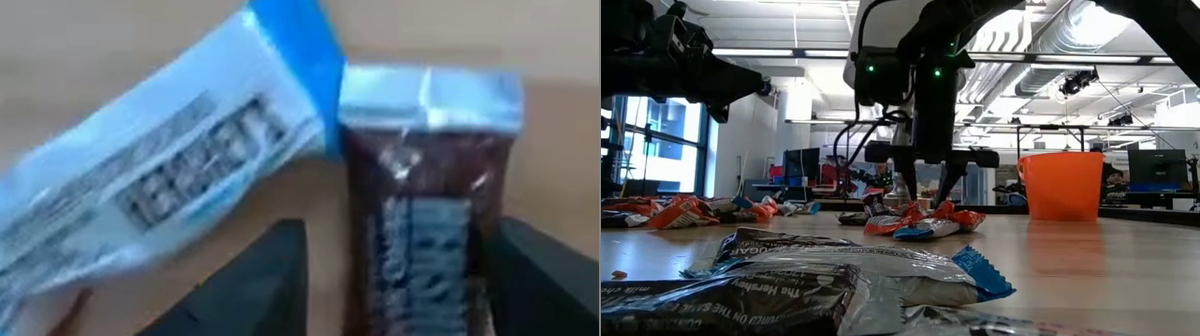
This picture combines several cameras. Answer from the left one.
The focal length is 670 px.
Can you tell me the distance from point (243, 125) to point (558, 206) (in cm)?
6.2

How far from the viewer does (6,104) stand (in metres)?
0.136

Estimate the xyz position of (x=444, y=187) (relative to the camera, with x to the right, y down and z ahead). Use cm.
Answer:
(2.4, 0.3, 10.8)

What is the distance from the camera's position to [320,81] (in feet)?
0.399

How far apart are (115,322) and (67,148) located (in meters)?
0.036

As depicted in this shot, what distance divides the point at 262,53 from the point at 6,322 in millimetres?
68

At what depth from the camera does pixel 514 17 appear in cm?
12.8

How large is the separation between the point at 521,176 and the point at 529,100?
15 mm

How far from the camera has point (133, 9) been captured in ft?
0.440

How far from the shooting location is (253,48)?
0.122 metres

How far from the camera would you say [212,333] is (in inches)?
2.72

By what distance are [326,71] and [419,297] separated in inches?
1.70

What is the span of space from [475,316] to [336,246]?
3.0cm

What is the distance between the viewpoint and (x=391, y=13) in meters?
0.130

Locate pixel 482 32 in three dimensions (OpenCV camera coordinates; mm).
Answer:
(36, -27, 128)

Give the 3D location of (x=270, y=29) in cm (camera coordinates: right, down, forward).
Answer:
(-0.5, -2.5, 12.2)

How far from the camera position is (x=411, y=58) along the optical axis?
0.423 ft

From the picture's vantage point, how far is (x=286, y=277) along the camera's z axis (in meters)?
0.084
